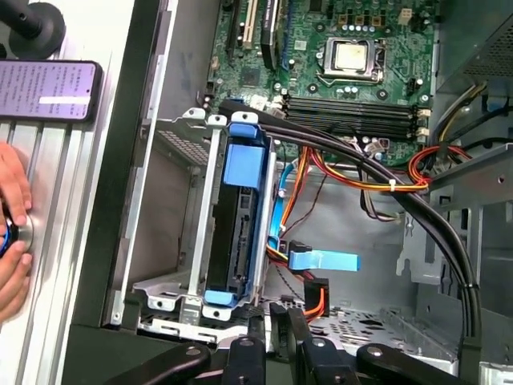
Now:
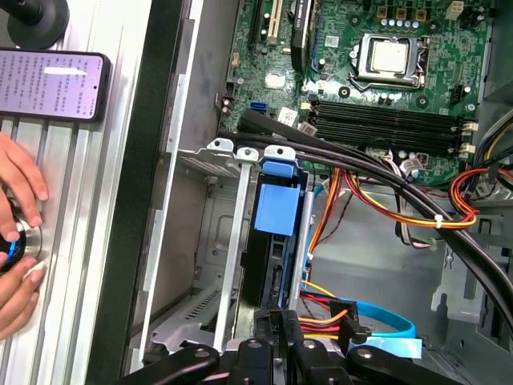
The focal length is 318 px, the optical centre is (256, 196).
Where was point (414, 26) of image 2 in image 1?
[371, 30]
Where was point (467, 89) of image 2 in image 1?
[420, 81]
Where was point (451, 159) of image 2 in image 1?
[411, 143]
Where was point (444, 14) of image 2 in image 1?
[397, 20]
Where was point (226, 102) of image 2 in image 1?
[207, 99]
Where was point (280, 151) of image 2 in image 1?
[244, 116]
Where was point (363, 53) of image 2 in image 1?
[328, 54]
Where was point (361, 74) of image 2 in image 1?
[326, 72]
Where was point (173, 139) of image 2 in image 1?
[153, 107]
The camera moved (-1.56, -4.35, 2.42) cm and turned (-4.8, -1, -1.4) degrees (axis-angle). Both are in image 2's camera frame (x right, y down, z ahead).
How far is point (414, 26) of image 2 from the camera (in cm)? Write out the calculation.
Same point in image 1: (371, 30)
Lens distortion: small
Corrected for the turn = (371, 30) rotated by (4.8, 1, 1.4) degrees = (388, -4)
Parallax in y = -4 − 26 = -30 px
Pixels from centre = -4 − 196 = -200 px
Depth = (focal length × move down − pixels from centre × move ahead) / parallax = (318 × (-4.35) − (-200) × 2.42) / (-30) = (-1383.3 − (-484)) / (-30) = -899.3 / (-30) = 30.0 cm
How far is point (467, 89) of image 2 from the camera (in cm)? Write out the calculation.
Same point in image 1: (420, 81)
Lens distortion: small
Corrected for the turn = (420, 81) rotated by (4.8, 1, 1.4) degrees = (436, 53)
Parallax in y = 53 − 89 = -36 px
Pixels from centre = 53 − 196 = -143 px
Depth = (focal length × move down − pixels from centre × move ahead) / parallax = (318 × (-4.35) − (-143) × 2.42) / (-36) = (-1383.3 − (-346.06)) / (-36) = -1037.24 / (-36) = 28.8 cm
